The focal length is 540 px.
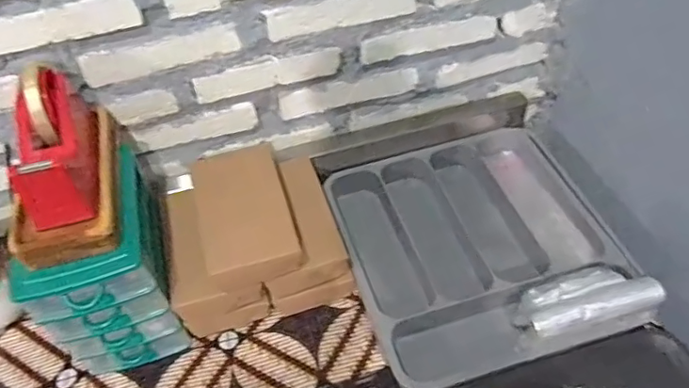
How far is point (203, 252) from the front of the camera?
0.618 m

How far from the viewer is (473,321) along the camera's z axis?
68.8cm

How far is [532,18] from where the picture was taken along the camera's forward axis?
2.479 ft

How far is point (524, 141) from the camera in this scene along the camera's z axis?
0.834 m

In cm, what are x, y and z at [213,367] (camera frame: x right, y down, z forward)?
(-16.7, 22.0, 68.6)

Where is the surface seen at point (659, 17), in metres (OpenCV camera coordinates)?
(0.390, -0.220, 0.697)

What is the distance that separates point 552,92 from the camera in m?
0.886

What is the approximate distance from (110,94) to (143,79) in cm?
4.9

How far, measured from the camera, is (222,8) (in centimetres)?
61.3

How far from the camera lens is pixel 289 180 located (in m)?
0.760

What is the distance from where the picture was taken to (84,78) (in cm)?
62.0

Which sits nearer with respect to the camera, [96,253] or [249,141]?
[96,253]

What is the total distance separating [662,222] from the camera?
30.07 inches

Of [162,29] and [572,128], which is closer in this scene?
[162,29]

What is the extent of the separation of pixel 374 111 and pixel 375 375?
368 millimetres

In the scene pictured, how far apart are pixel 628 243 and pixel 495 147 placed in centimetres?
23.0

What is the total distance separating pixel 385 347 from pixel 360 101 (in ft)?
1.125

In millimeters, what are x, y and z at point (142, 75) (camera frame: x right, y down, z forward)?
(-241, -141, 633)

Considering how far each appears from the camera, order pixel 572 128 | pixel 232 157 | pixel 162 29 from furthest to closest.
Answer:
pixel 572 128 → pixel 232 157 → pixel 162 29

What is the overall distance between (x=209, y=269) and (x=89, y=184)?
158 mm

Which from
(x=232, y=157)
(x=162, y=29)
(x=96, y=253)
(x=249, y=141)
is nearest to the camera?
(x=96, y=253)

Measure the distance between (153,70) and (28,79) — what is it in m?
0.143

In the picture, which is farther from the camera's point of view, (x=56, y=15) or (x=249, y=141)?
(x=249, y=141)
